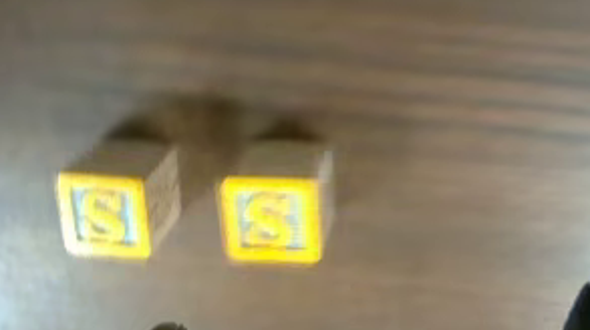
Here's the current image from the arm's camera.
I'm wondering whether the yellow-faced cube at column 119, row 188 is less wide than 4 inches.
Yes.

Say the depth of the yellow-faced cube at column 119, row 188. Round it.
Around 8 inches.

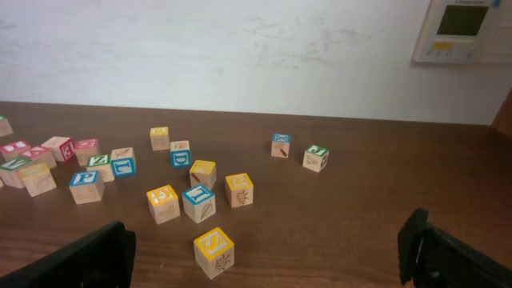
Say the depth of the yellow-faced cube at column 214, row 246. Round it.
Around 10 inches.

